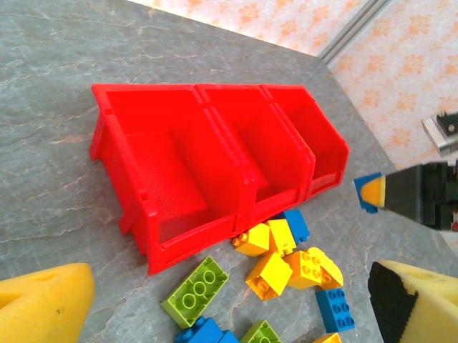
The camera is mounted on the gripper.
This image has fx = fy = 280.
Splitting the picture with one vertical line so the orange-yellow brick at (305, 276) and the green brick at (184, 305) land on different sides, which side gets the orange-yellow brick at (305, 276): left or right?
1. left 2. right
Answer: 2.
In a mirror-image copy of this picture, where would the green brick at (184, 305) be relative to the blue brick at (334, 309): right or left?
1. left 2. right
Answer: 2.
